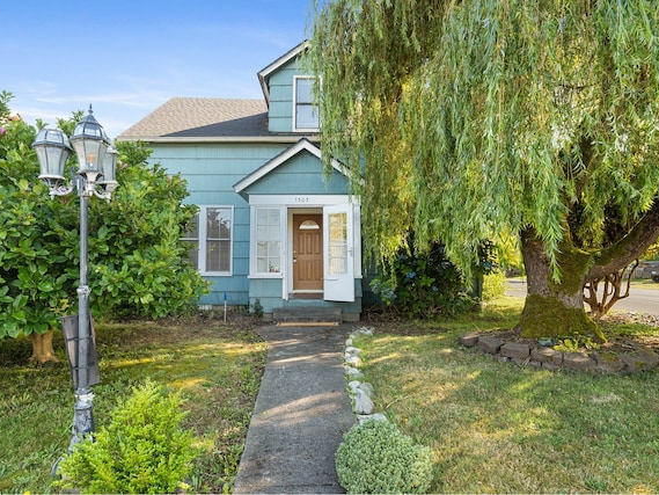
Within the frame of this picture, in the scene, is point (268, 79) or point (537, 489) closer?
point (537, 489)

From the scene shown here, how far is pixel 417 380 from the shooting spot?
4338 mm

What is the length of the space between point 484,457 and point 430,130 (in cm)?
317

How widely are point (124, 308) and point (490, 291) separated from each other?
33.8ft

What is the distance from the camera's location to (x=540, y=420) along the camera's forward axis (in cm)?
336

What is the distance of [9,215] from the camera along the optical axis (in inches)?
122

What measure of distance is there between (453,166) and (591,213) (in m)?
1.77

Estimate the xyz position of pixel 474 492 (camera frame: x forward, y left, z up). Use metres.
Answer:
(2.33, -0.93, -1.57)

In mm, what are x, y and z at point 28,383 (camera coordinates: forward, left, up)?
(4238, 3710, -1667)

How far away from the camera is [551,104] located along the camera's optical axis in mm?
3115

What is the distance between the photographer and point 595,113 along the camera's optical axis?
3248 millimetres

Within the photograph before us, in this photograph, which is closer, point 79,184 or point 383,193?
point 79,184

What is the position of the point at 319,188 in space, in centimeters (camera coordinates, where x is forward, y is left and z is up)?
(808, 25, 134)

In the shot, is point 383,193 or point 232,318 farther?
point 232,318

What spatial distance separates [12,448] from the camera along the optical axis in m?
2.82

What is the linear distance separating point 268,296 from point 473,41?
628 centimetres

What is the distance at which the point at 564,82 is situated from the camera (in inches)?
127

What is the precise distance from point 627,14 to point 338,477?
3.92 m

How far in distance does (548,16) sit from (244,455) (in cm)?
439

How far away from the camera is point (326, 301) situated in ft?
26.8

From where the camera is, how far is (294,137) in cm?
913

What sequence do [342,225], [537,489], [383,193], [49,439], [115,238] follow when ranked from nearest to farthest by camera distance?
[537,489]
[49,439]
[115,238]
[383,193]
[342,225]

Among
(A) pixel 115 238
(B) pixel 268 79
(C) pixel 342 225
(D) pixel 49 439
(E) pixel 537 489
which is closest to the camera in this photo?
(E) pixel 537 489
